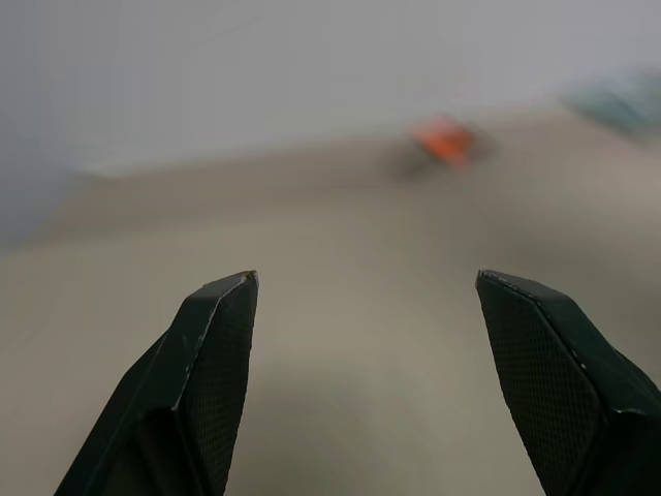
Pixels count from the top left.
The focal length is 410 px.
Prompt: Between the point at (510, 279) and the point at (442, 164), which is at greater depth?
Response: point at (442, 164)

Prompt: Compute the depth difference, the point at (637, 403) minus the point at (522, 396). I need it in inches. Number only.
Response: -0.9

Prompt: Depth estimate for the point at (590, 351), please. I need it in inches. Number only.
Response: 2.5

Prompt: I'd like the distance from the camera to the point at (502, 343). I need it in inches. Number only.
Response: 3.6

